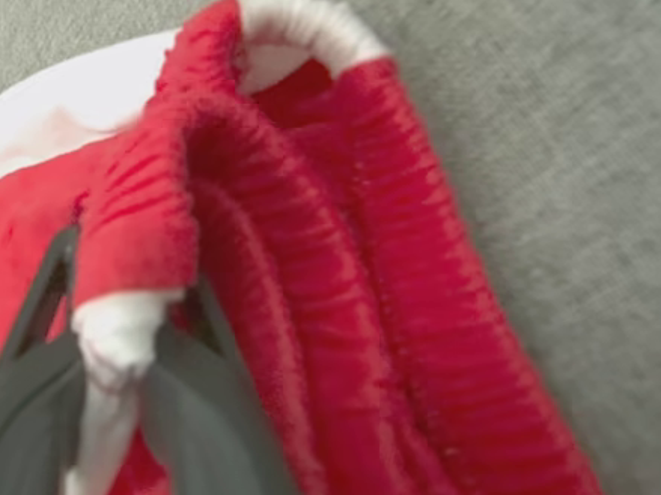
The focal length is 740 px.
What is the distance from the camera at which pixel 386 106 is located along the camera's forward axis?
0.110 metres

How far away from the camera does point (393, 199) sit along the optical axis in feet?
0.361

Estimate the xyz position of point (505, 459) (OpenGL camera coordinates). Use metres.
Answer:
(0.019, -0.025, -0.101)

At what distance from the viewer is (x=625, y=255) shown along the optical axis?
10.0 centimetres

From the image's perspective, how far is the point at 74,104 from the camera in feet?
0.503

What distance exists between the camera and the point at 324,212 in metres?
0.105

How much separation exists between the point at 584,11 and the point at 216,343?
6.2 centimetres

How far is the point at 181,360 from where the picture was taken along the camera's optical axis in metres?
0.079

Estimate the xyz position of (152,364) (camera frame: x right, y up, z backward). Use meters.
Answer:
(-0.019, -0.013, -0.080)

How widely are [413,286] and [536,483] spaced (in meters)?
0.027

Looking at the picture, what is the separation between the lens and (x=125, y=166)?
0.092 meters

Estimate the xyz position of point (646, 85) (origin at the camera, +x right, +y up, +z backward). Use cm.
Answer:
(3.5, 1.9, -9.8)

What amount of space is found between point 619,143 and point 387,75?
0.030m

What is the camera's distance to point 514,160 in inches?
4.24

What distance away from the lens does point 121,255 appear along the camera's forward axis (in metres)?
0.085

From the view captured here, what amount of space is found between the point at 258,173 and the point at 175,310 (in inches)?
0.99
